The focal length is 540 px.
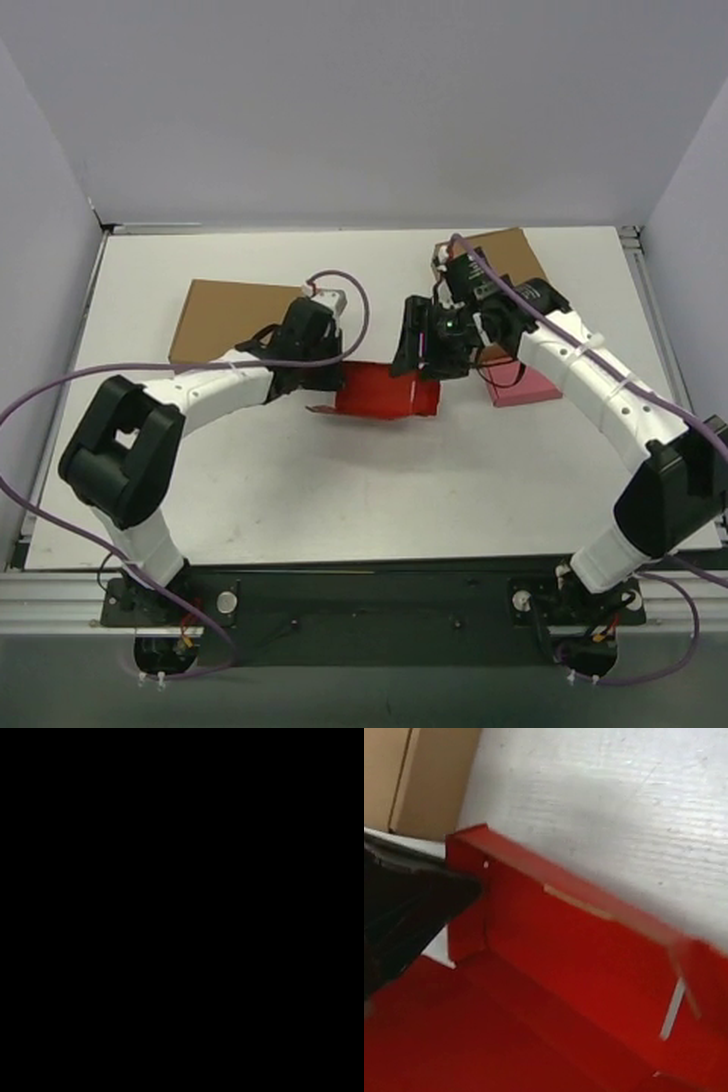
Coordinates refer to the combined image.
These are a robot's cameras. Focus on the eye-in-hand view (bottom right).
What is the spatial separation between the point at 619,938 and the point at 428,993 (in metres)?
0.10

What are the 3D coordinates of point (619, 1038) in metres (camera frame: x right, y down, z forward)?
(0.035, 0.062, 0.264)

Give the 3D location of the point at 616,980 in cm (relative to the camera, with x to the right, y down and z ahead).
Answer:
(3.2, 3.3, 25.6)

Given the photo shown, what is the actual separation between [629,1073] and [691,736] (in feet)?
0.55

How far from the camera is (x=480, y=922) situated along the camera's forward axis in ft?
1.01

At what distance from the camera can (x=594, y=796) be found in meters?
0.31

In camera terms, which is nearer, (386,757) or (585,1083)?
(585,1083)

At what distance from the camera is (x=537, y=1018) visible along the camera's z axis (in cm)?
27.1

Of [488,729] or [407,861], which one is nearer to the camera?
[407,861]

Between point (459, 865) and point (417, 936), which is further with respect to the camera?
point (459, 865)

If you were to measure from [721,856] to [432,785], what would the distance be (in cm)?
16.1

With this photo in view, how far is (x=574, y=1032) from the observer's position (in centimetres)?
26.7

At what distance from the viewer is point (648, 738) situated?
0.959 feet

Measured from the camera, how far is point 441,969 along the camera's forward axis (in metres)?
0.29

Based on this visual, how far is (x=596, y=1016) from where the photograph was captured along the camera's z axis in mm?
271

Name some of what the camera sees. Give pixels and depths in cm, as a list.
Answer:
- flat red panel [487,1084]: 23.0 cm

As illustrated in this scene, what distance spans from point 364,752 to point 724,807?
0.19m

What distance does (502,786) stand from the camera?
1.079 ft
